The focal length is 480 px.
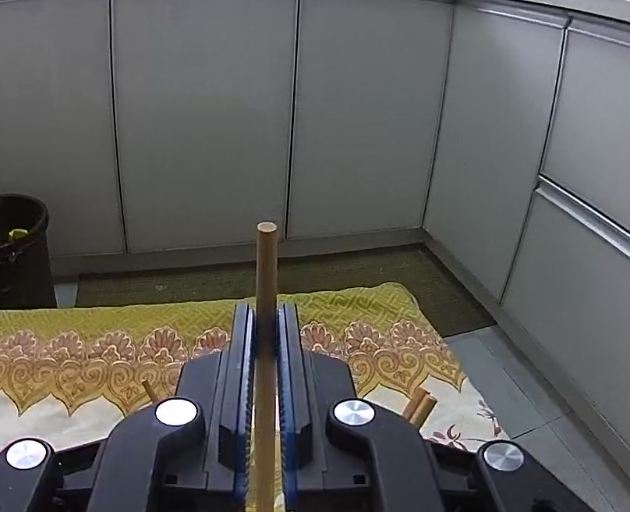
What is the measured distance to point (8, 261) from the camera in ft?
2.334

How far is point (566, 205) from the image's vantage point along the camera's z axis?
82.9 cm

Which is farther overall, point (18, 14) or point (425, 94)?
point (425, 94)

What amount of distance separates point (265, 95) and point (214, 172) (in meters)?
0.214

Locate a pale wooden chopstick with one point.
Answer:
(266, 394)

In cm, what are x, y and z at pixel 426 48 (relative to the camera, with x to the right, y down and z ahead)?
(28.3, -49.6, 107.7)

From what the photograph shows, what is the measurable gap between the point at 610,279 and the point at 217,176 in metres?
0.861

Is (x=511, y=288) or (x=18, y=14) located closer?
(x=18, y=14)

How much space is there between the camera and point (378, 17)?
100.2cm

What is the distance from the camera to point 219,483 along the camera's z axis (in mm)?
69

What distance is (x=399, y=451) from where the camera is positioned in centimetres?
7.5

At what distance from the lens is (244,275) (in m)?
1.218

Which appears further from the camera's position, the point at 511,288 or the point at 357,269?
the point at 357,269

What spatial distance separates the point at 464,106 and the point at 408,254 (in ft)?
1.554

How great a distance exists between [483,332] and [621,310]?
0.426 meters

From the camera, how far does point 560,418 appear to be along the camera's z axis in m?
0.877

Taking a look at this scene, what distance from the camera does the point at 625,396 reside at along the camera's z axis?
0.706 m

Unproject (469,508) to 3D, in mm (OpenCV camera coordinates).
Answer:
(27, 43, 70)
